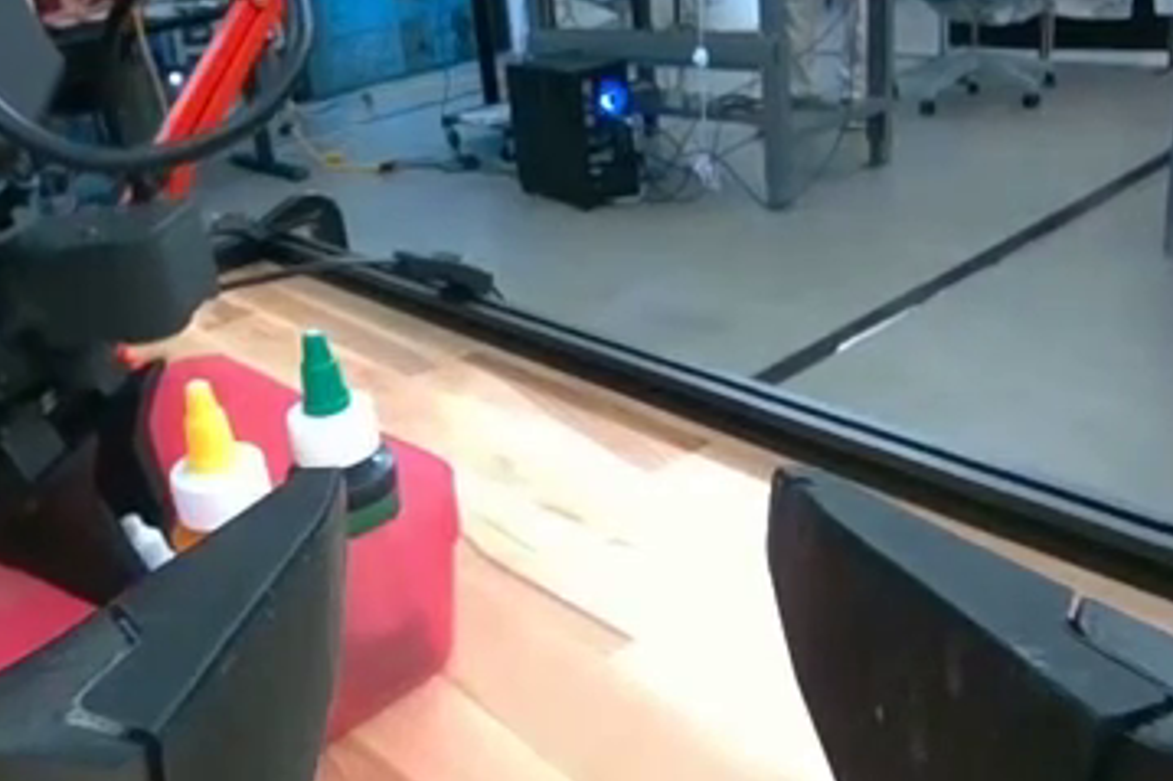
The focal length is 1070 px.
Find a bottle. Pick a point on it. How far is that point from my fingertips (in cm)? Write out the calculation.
Where the fingertips would meet: pixel (581, 534), depth ≈ 10.9 cm
Bottle: pixel (334, 429), depth ≈ 31.8 cm
Ahead = object depth − fingertip depth = 31.8 − 10.9 = 20.9 cm
Right of the fingertips ≈ -5.3 cm
Down from the fingertips ≈ 0.4 cm
Straight-line distance = √(ahead² + right² + down²) = √(20.9² + (-5.3)² + 0.4²) = 21.6 cm
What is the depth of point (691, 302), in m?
2.71
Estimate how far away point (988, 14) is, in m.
3.95
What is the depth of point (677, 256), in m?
3.03
